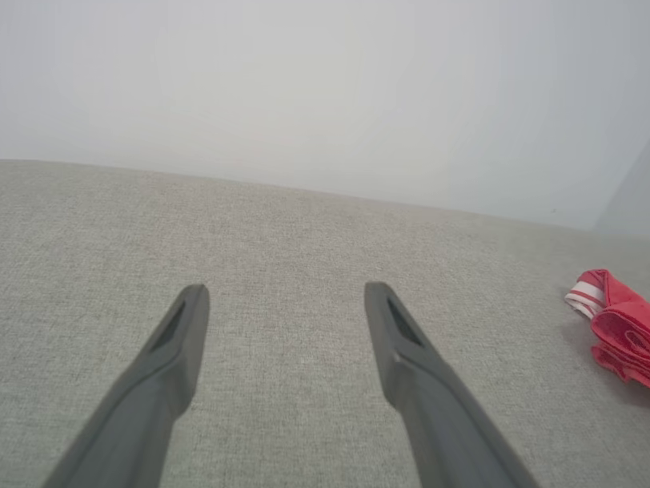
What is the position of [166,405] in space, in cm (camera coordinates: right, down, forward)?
(-3.1, 3.1, 7.5)

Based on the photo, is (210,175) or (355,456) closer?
(355,456)

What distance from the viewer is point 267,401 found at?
209 mm

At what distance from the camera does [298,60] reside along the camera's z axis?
0.55 m

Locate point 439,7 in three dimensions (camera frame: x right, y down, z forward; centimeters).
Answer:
(15.7, -32.4, 53.1)

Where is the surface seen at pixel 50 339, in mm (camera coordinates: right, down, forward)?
(-156, 54, 211)

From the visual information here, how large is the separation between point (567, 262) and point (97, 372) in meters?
0.42

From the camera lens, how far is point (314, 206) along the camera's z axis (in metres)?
0.40

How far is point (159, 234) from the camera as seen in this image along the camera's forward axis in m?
0.31

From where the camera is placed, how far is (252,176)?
0.63 meters

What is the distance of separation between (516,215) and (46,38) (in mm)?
812

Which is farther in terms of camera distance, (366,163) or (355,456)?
(366,163)

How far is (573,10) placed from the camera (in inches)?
21.95

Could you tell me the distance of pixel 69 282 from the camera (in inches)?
9.81

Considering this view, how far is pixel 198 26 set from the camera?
0.50 m

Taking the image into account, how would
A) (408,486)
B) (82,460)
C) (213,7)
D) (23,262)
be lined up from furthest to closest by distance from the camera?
1. (213,7)
2. (23,262)
3. (408,486)
4. (82,460)

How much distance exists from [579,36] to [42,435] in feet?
2.49

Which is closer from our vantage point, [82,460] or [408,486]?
[82,460]

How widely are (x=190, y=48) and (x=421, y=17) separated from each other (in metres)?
0.32

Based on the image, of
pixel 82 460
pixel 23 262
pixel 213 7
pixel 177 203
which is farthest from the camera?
pixel 213 7

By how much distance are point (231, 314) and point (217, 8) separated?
0.44 meters

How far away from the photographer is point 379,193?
68.3cm

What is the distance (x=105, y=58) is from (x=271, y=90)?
237 mm
